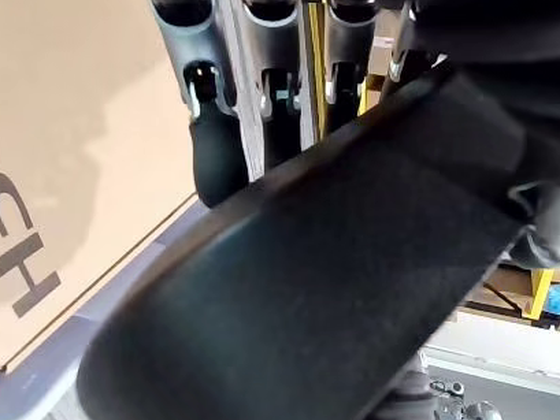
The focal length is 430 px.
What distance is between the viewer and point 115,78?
0.364 metres

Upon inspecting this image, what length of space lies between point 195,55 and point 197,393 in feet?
0.288

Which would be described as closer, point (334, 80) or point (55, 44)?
point (334, 80)

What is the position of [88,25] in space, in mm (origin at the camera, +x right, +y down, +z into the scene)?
(-143, -140, 332)

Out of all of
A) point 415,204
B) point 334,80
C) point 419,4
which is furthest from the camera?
point 334,80

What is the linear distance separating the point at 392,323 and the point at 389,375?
0.040 ft

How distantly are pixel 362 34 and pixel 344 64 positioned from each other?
0.018 m

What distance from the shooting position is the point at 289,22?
13.5 cm

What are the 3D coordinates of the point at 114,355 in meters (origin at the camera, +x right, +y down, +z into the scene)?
(-0.039, 0.034, 0.107)

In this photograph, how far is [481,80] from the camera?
3.82 inches

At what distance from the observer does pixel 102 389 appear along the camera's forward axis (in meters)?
0.110

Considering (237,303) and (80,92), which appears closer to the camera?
(237,303)

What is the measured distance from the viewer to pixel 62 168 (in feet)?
1.086

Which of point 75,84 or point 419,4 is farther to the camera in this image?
point 75,84

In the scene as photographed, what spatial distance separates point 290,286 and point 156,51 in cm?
36.1

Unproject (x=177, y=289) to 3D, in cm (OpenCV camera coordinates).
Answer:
(-2.4, 1.9, 10.6)

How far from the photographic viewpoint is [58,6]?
30.7 centimetres

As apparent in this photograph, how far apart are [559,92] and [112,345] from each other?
0.117 meters

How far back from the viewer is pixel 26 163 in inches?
12.02

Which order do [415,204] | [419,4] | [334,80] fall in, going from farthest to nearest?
[334,80] → [415,204] → [419,4]

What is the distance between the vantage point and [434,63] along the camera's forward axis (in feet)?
0.493

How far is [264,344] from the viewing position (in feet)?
0.338
